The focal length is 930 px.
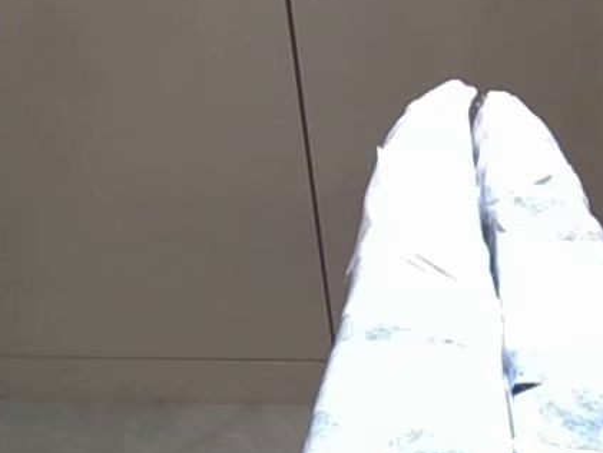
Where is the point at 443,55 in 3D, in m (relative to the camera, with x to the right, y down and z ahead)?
(0.128, -0.155, 0.829)

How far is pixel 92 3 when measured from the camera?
82.0cm

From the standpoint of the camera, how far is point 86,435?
1295mm

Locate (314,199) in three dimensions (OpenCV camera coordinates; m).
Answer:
(0.015, -0.030, 0.992)

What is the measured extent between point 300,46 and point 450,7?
0.463ft

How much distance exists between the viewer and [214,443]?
1.270m

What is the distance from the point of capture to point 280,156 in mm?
947

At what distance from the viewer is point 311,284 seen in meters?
1.100

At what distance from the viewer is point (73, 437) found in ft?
4.245

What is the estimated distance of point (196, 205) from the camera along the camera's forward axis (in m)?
1.010

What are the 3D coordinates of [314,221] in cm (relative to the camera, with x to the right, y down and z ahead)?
(1.6, -0.7, 101.6)

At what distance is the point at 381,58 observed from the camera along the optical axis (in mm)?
839

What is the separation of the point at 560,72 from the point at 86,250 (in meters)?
0.565

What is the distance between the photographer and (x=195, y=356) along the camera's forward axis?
123.2 centimetres
